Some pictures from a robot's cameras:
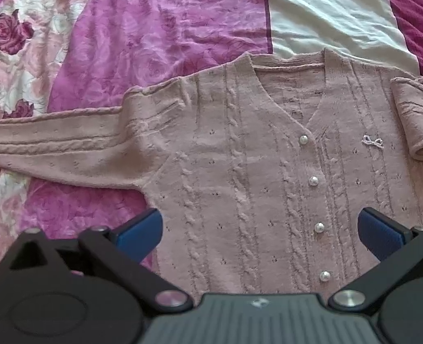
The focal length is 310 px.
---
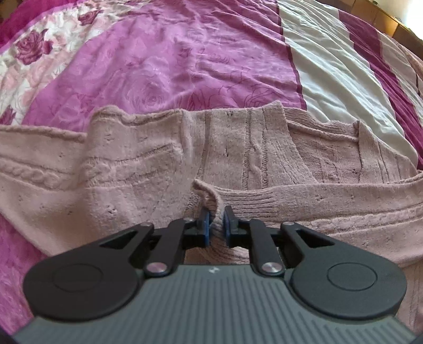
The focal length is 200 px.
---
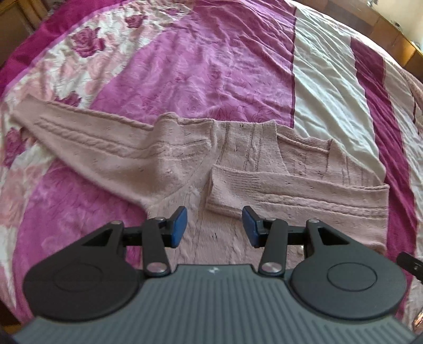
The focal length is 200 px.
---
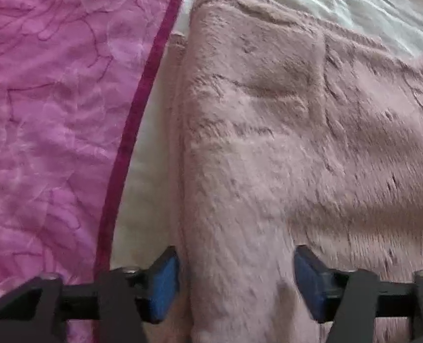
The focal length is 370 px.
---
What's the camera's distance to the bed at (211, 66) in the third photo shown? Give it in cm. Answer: ~44.7 cm
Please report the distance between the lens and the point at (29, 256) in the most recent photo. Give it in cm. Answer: ~18.8 cm
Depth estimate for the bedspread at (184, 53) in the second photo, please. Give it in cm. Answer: ~29.0 cm
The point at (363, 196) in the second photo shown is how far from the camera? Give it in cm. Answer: ~19.2 cm
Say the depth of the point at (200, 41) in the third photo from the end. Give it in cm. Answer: ~32.1 cm
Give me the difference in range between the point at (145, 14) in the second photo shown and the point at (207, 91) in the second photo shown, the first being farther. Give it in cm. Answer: ~14.2 cm
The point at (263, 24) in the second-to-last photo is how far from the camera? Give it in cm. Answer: ~54.4 cm
